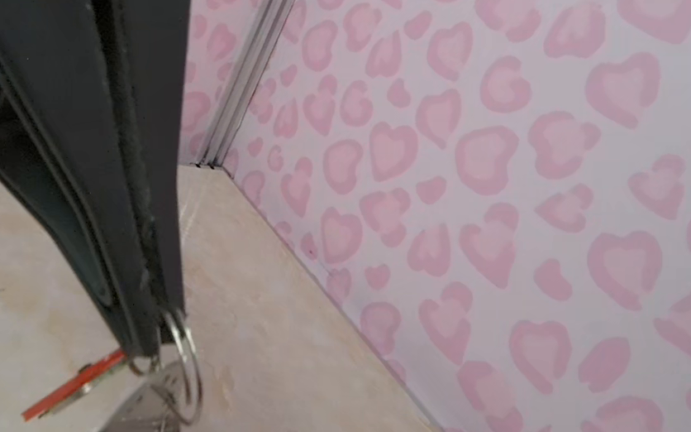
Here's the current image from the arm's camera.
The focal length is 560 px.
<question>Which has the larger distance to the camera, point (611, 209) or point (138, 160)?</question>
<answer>Point (611, 209), it's more distant.</answer>
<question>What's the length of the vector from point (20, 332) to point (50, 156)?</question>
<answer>Just about 412 millimetres.</answer>
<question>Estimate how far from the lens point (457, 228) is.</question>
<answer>Estimated at 689 millimetres.</answer>
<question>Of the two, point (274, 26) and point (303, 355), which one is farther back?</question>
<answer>Point (274, 26) lies farther out.</answer>
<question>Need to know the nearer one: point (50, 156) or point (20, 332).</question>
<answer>Point (50, 156) is closer to the camera.</answer>
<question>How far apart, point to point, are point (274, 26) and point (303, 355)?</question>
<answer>It's about 487 millimetres.</answer>
